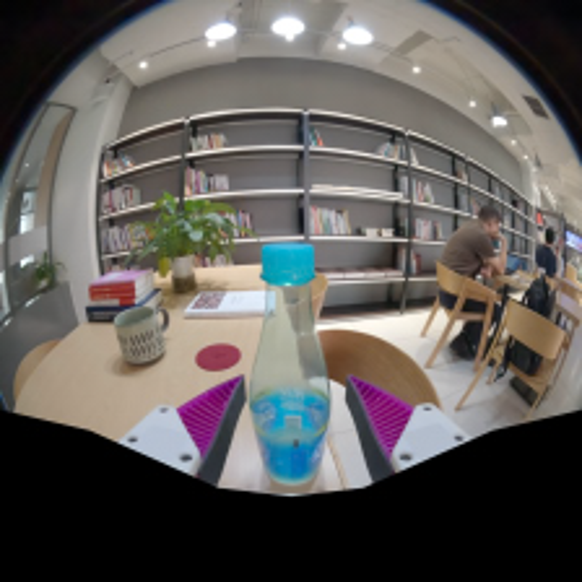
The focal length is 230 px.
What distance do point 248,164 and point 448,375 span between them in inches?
97.62

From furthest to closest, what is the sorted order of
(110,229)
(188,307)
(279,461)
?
(110,229), (188,307), (279,461)

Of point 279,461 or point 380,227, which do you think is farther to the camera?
point 380,227

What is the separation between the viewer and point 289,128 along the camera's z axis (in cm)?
185.8

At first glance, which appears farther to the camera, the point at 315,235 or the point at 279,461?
the point at 315,235

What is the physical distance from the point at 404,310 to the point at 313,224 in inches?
53.96

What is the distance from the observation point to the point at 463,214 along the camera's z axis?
2.093 meters

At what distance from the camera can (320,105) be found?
70.52 inches

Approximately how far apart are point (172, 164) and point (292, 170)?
1223 millimetres

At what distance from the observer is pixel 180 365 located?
36.8 centimetres

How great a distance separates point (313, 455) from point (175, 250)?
666 millimetres

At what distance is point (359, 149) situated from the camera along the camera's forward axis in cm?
199.3

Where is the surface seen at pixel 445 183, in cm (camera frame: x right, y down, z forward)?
(201.9, -140.6, 220.8)

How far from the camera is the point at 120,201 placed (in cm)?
165.1

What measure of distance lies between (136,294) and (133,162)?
7.014 ft

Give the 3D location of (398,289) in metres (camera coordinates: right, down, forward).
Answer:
(1.309, -0.007, 2.574)

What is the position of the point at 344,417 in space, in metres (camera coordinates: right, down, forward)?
(0.078, 0.188, 0.294)

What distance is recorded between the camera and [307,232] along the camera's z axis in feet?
6.232

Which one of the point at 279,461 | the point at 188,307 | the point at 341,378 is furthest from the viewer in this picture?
the point at 188,307

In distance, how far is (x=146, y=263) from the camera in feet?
6.867

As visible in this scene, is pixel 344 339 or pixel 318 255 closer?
pixel 344 339

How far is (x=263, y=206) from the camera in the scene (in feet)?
6.803

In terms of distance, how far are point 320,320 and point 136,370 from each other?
197.5 cm
